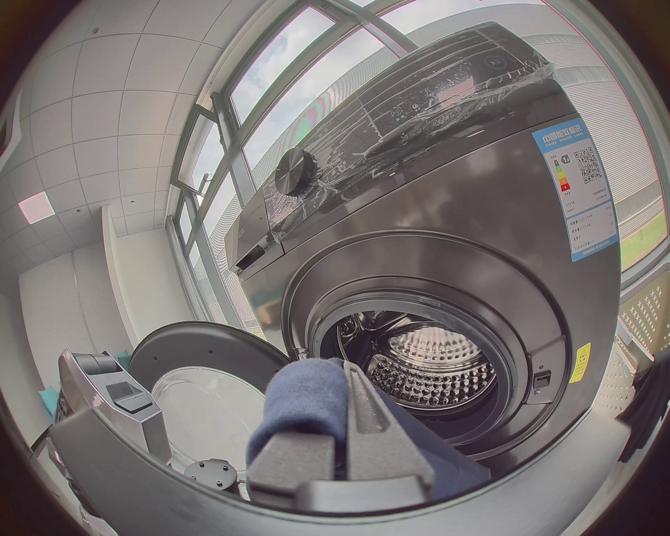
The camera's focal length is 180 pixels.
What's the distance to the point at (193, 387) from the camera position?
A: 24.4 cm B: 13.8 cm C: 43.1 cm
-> A: 24.4 cm
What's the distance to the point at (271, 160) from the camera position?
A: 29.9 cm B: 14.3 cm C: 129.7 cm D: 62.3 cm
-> C: 129.7 cm
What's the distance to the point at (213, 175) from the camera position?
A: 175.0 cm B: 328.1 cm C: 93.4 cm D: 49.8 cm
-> A: 175.0 cm
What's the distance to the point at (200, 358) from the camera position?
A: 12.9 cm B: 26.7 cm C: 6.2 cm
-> B: 26.7 cm
